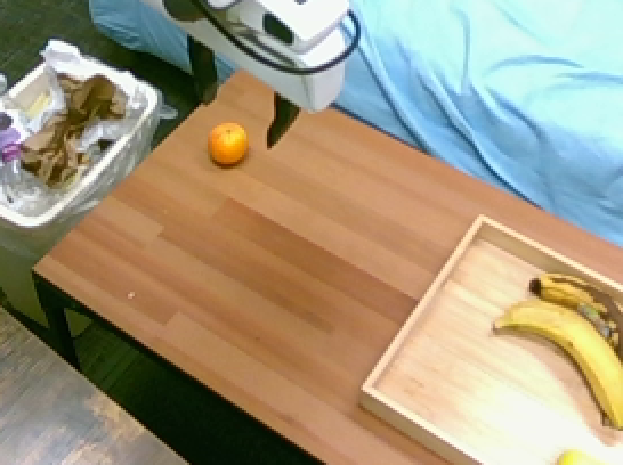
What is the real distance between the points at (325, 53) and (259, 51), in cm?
7.3
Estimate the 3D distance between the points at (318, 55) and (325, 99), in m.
0.05
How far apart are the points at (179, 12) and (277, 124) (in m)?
0.25
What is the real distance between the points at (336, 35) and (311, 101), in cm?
6.6
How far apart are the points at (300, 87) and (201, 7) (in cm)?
18.2
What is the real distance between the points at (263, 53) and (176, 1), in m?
0.18
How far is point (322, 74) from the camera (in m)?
0.80
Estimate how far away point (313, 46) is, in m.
0.79
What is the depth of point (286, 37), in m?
0.77
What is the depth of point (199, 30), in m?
0.88
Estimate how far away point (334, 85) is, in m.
0.82
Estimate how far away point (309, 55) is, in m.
0.78
